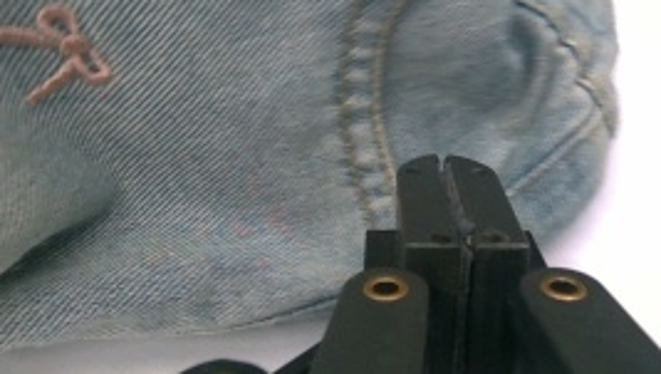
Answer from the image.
How far from the camera would you say the spot at pixel 23,318 is (inches)? Just the number.
3.9
How far from the camera would you say the spot at pixel 258,318 is (inches)? Just the number.
4.1
How far from the camera would you say the spot at pixel 414,43 is (inches)? Just the number.
4.6
